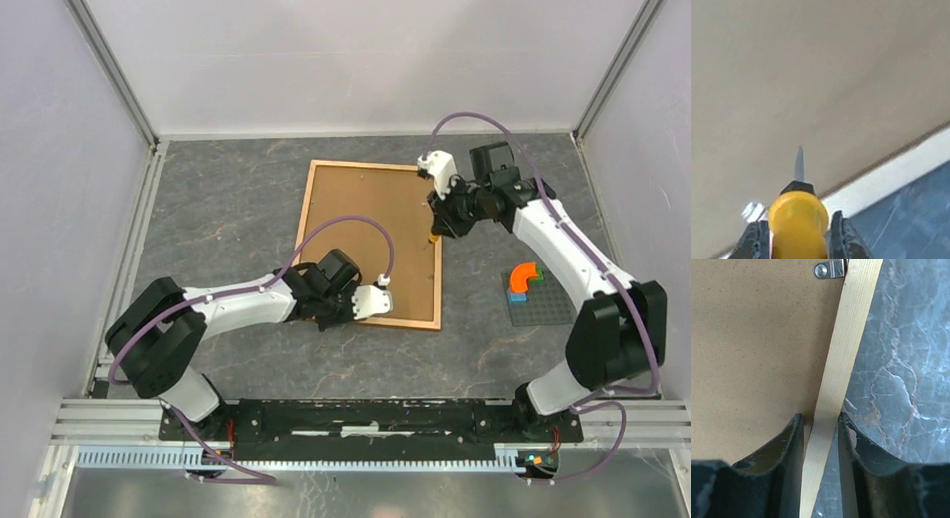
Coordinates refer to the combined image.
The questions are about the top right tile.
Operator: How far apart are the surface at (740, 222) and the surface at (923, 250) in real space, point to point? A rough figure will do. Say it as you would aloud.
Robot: ten centimetres
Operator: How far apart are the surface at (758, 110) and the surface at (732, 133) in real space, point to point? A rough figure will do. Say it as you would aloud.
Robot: two centimetres
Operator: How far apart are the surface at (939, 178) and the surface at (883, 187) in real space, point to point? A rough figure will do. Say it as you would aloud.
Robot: three centimetres
